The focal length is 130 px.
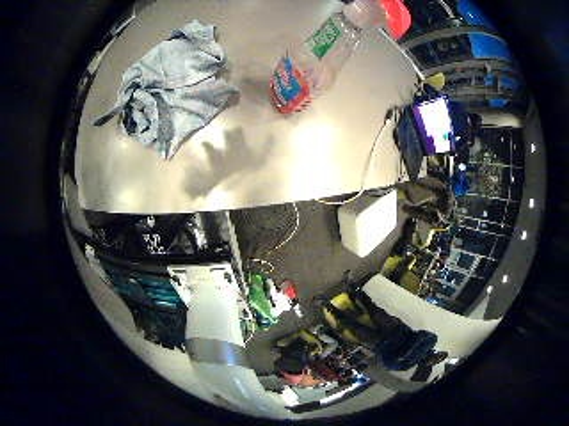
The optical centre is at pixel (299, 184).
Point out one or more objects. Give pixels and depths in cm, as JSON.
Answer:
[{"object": "table", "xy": [267, 160], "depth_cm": 27.8}, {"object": "spray bottle", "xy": [312, 63], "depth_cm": 13.8}]

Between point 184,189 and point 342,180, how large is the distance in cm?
38.0

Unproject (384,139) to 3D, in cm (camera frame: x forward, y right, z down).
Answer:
(46.0, 32.1, -15.0)

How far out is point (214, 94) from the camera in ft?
0.59

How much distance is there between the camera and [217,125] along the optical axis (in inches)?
8.96

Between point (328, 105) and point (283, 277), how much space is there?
1400mm

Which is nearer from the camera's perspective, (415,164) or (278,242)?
(415,164)

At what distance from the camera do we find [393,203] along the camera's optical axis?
1.20 meters

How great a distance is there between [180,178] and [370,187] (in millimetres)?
526

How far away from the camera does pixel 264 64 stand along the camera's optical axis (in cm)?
25.1

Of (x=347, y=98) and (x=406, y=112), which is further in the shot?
(x=406, y=112)

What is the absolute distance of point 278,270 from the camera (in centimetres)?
106.3

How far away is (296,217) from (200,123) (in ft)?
3.32

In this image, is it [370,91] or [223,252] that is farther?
[370,91]

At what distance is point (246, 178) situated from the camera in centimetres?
26.1

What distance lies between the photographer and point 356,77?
0.38 metres

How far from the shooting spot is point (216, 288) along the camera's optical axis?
17.8 cm

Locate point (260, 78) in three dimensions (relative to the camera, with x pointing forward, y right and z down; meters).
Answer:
(0.253, -0.095, -0.225)
